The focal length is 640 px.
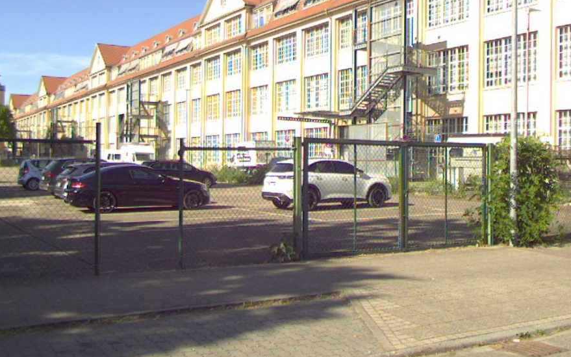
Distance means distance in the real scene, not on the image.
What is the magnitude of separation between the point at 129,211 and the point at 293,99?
50.3 m

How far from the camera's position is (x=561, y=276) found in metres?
8.50

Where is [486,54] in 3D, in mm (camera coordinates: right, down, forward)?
(14807, -8718, 47032)

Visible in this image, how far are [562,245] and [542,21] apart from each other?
115 feet

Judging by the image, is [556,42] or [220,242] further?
[556,42]

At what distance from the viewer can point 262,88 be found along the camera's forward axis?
75088 millimetres

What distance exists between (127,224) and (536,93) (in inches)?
1369

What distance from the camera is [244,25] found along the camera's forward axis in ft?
253

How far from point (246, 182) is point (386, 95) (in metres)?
17.1

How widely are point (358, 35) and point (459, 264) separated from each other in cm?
5279

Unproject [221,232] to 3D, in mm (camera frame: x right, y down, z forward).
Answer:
(-1352, 1088, 13456)

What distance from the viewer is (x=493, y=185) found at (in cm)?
1141

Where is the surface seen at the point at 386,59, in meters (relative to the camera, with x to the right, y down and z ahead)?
(7.67, -8.69, 48.54)

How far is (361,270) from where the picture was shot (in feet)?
27.8

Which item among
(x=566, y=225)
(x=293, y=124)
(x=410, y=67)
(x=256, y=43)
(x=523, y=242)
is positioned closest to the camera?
(x=523, y=242)

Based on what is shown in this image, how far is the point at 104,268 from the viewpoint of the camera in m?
9.24

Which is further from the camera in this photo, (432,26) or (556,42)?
(432,26)

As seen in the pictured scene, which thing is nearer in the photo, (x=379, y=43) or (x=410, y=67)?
(x=410, y=67)

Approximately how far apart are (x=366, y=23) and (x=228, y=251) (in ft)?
139

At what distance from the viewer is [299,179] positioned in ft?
31.3

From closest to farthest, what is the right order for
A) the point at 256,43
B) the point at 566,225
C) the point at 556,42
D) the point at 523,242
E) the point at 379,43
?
the point at 523,242, the point at 566,225, the point at 556,42, the point at 379,43, the point at 256,43

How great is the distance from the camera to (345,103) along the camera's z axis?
200ft

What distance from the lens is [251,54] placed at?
77285mm
